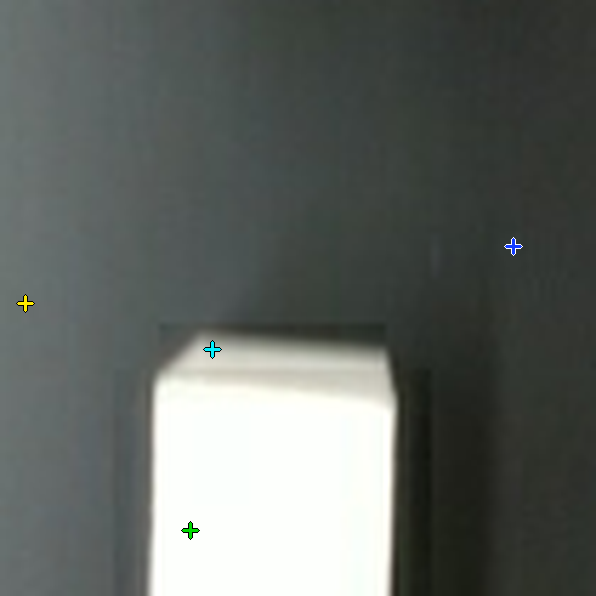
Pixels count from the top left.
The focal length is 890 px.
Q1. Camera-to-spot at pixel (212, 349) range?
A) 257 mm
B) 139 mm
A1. B

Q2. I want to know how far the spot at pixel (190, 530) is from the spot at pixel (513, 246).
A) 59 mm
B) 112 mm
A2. A

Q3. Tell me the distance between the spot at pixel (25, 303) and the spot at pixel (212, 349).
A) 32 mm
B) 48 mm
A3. A

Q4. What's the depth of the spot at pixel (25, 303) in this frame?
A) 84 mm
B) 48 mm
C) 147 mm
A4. C

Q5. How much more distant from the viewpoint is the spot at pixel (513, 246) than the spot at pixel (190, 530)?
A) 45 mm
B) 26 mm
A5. B

